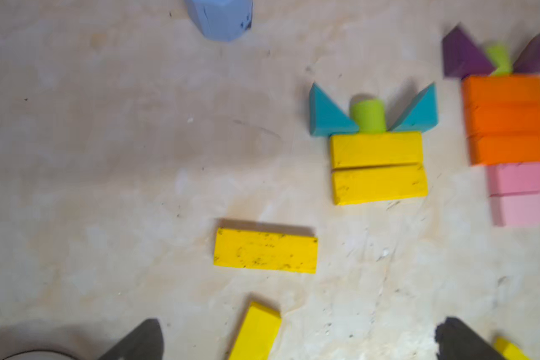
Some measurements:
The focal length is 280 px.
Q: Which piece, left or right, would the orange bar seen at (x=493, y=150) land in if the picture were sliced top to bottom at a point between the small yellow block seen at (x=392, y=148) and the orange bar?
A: right
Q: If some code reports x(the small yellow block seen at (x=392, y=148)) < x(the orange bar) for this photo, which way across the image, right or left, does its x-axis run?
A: right
